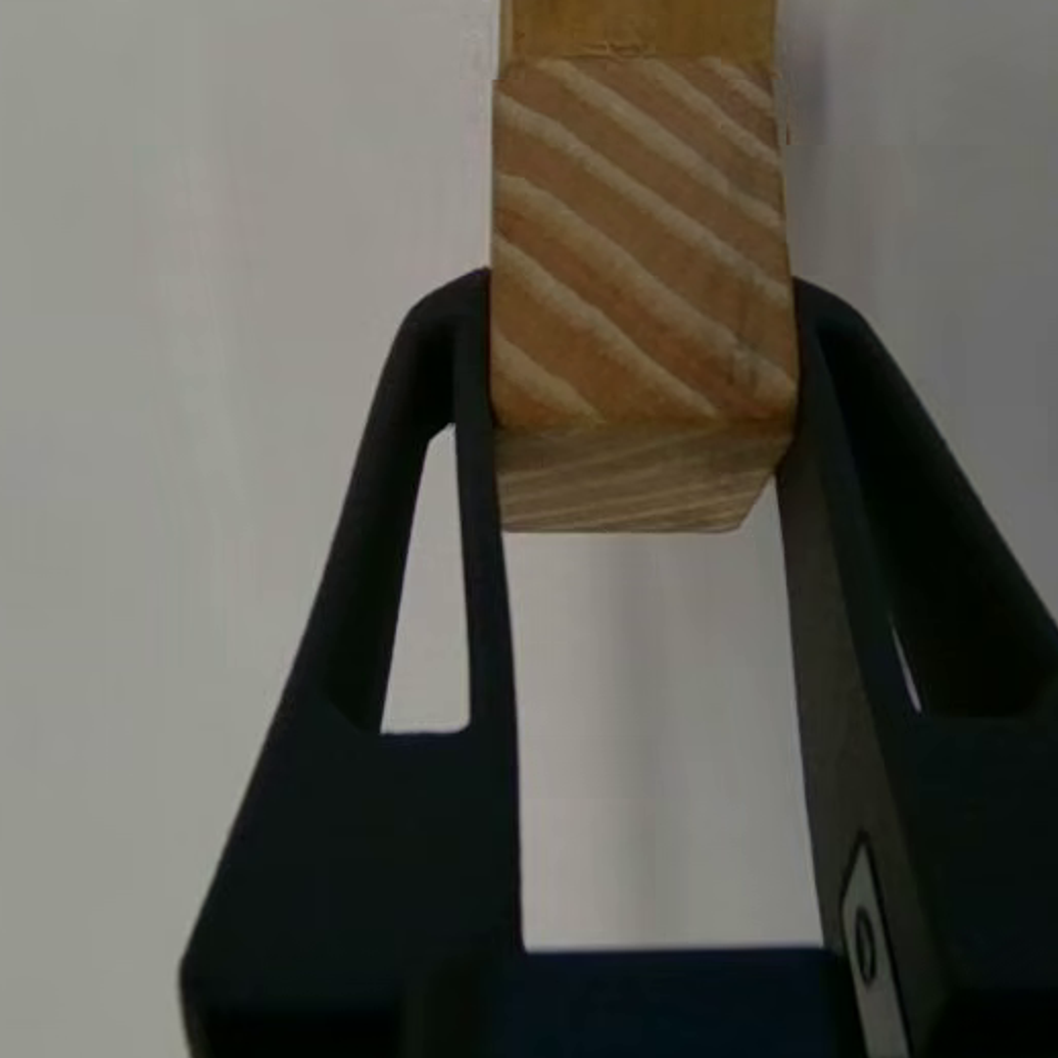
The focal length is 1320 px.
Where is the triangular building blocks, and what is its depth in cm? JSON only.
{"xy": [640, 276], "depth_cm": 11.3}
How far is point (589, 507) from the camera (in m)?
0.13
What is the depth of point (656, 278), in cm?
11.3
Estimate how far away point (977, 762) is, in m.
0.08
